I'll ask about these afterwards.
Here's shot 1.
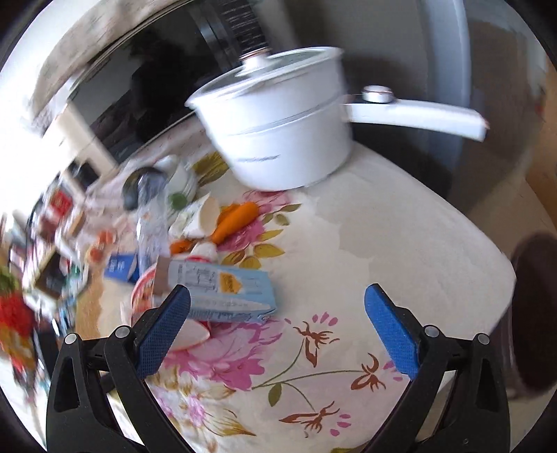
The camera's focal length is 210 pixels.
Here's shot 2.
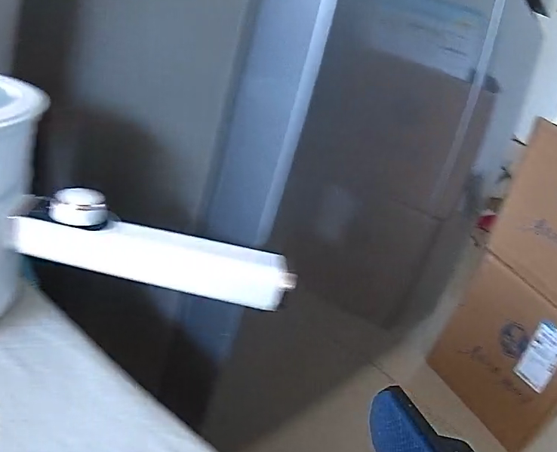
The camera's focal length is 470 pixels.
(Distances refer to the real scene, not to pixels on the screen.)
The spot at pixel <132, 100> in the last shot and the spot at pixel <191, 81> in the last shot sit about 10cm from each other.
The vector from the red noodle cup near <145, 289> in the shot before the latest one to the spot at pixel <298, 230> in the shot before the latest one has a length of 20cm.
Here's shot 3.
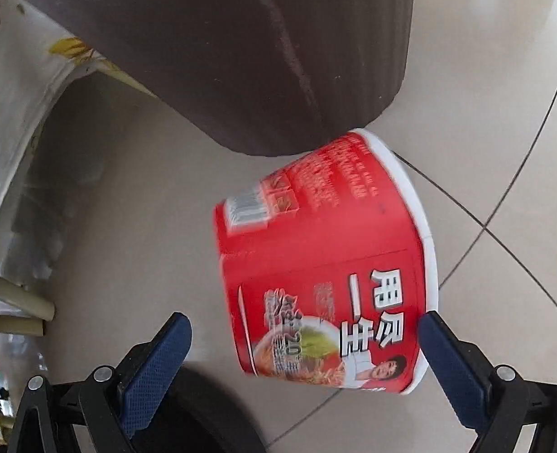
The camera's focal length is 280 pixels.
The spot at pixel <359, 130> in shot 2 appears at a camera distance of 41cm.
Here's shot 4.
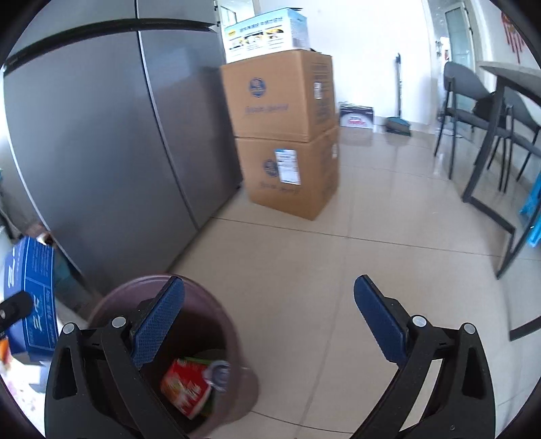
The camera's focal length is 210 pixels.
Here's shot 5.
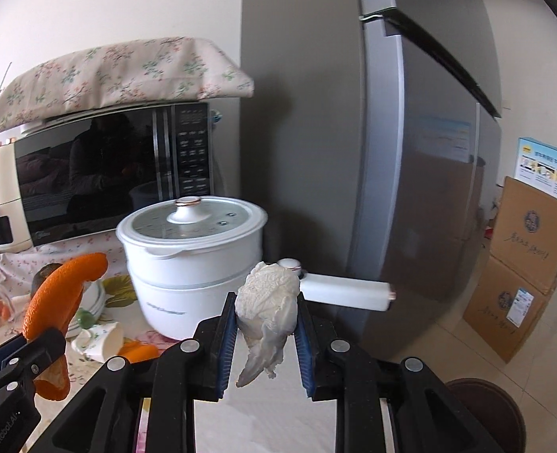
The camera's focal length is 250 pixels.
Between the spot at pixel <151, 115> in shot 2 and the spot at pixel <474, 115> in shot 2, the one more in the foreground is the spot at pixel <151, 115> in shot 2.
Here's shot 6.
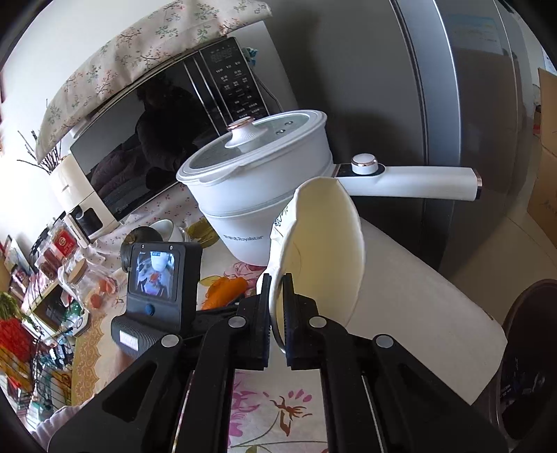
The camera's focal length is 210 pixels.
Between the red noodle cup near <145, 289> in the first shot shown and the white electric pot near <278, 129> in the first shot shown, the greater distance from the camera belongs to the white electric pot.
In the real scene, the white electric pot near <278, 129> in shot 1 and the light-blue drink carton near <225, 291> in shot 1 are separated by 18cm, point to point.
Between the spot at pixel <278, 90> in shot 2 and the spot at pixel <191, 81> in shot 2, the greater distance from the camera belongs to the spot at pixel <191, 81> in shot 2.
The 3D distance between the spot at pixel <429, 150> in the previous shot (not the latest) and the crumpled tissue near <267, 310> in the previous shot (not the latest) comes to 38cm.
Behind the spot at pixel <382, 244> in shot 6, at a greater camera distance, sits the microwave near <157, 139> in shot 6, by 9cm.
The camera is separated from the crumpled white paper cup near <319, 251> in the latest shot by 14cm.
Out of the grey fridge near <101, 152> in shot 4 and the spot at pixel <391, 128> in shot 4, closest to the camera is the grey fridge near <101, 152> in shot 4.
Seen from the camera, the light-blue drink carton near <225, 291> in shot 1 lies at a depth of 19cm.
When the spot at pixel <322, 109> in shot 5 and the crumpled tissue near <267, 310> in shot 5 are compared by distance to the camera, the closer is the crumpled tissue near <267, 310> in shot 5.
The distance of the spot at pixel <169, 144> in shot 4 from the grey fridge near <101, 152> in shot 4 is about 23cm.
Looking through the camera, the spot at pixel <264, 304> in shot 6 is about 9cm away.
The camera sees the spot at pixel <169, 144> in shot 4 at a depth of 55cm.
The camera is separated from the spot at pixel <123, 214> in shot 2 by 50cm.
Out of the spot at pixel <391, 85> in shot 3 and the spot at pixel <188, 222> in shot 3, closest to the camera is the spot at pixel <391, 85> in shot 3.
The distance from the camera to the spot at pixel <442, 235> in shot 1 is 20cm.
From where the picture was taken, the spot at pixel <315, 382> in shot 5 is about 6cm away.
